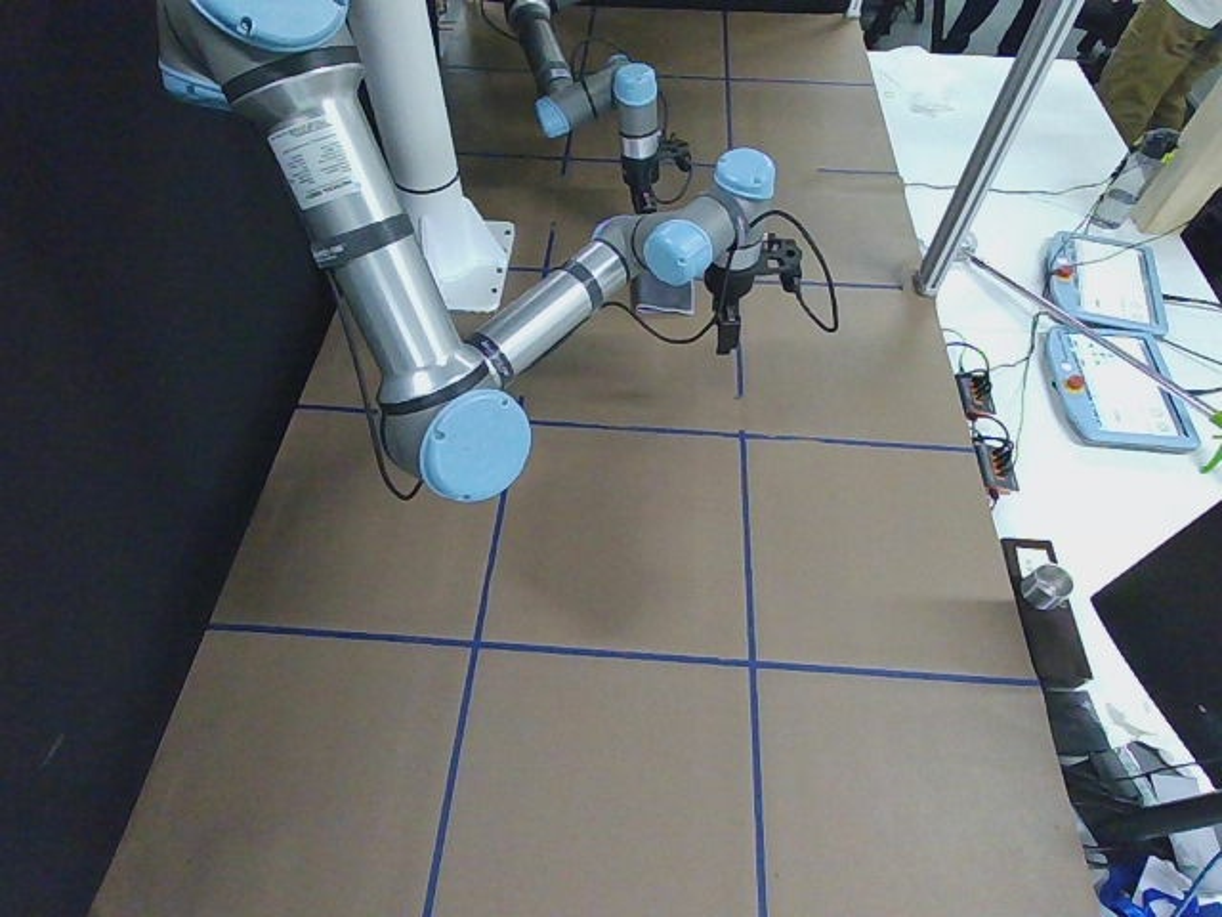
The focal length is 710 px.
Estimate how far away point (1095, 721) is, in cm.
102.9
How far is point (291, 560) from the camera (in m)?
1.097
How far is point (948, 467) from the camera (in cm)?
119.8
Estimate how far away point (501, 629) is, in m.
1.035
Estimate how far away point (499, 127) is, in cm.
178.5
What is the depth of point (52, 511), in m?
0.832
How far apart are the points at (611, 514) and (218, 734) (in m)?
0.631
